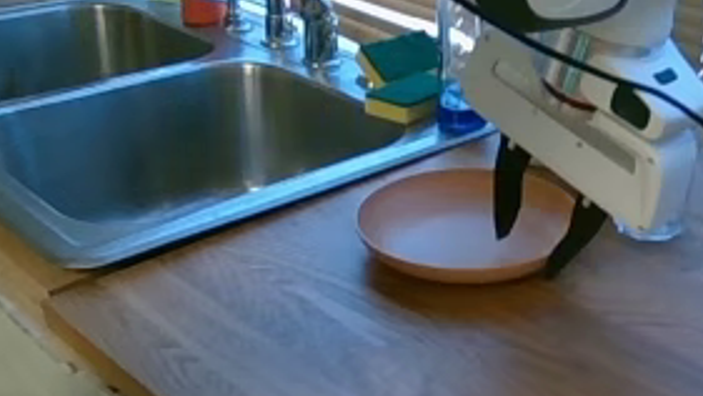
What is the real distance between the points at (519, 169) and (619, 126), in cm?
12.8
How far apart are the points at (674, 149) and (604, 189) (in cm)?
6.5
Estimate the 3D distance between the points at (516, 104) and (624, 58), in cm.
11.5
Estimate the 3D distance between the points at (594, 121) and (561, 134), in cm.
3.3
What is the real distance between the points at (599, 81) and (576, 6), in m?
0.081
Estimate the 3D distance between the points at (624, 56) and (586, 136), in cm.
7.6
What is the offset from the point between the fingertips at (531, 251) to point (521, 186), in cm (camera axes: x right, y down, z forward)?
-0.9, -5.1, -1.8
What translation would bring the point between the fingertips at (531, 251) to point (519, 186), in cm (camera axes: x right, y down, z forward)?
-1.1, -5.0, -2.1
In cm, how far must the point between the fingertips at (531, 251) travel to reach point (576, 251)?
5.6
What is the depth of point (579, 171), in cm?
70.8
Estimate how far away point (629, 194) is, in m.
0.683
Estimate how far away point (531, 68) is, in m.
0.705
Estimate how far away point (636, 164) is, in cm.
67.2
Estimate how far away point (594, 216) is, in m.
0.724
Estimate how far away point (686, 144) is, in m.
0.660
